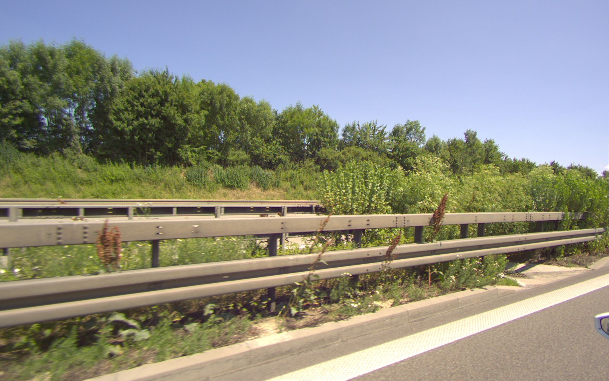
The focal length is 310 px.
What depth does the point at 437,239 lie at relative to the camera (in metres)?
4.92

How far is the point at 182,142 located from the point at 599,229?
1119 inches

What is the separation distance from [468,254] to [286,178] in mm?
27111

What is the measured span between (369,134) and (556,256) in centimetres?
3795

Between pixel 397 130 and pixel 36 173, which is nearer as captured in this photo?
pixel 36 173

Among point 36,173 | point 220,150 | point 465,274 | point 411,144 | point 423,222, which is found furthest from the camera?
point 411,144

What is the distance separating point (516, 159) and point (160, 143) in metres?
62.3

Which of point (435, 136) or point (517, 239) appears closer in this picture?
point (517, 239)

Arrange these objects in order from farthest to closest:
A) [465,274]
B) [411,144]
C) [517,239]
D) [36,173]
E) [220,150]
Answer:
[411,144], [220,150], [36,173], [517,239], [465,274]

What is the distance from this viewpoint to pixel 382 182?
22.2 ft

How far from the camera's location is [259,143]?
32.1 m

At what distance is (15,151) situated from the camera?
21.2 m

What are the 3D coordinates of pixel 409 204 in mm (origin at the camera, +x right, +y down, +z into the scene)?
(2103, 229, 6395)

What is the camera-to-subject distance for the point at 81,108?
25.4 meters

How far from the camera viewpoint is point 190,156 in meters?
28.4

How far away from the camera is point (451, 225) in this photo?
658cm

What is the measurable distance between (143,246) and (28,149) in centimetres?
2719

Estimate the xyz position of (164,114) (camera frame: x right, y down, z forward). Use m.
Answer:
(-12.00, -6.32, 26.34)

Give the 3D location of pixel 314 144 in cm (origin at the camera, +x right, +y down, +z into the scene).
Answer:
(87, -555, 3730)

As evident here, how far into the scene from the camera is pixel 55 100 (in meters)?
22.1

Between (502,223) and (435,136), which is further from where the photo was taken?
(435,136)

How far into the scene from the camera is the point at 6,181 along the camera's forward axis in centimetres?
1973

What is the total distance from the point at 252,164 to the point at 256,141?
2272mm
